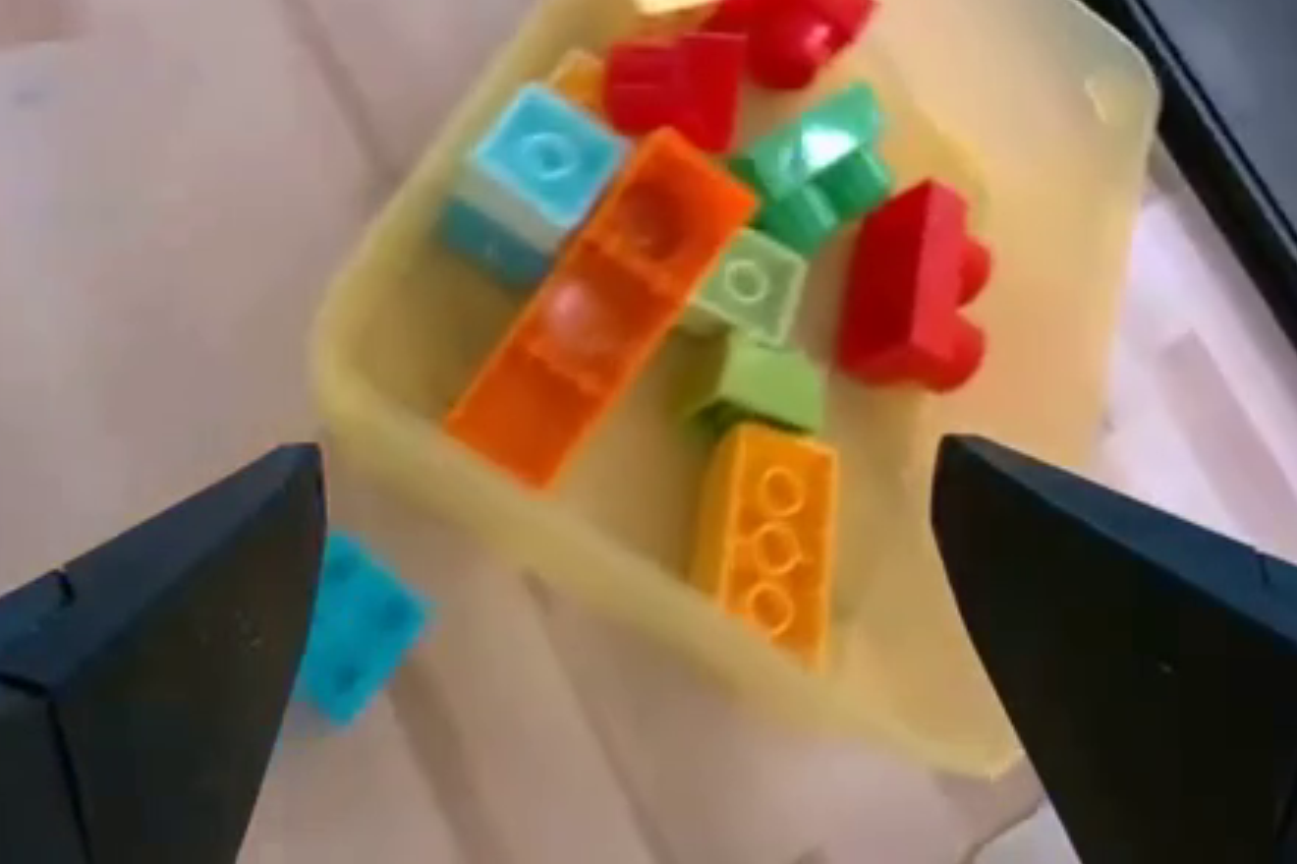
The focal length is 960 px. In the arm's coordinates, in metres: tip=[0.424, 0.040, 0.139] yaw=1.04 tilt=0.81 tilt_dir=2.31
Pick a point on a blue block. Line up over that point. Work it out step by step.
Blue block: pixel (352, 623)
Spot straight below the gripper: (427, 629)
Gap right in the picture ≈ -0.021 m
Gap up in the picture ≈ -0.002 m
Picture right, in the arm's axes = (cos(yaw), sin(yaw)) = (cos(1.04), sin(1.04)) = (0.506, 0.862)
Picture up, in the arm's axes = (-sin(yaw), cos(yaw)) = (-0.862, 0.506)
Move = gap right × picture right + gap up × picture up = -0.021 × (0.506, 0.862) + (-0.002) × (-0.862, 0.506) = (-0.009, -0.019) m
Goal = tip + move = (0.424, 0.040) + (-0.009, -0.019) = (0.415, 0.021) m
Length of the move = √((-0.009)² + (-0.019)²) = 0.021 m
Lined up to begin with (within 0.02 m)? 0.021 ≥ 0.02, so no
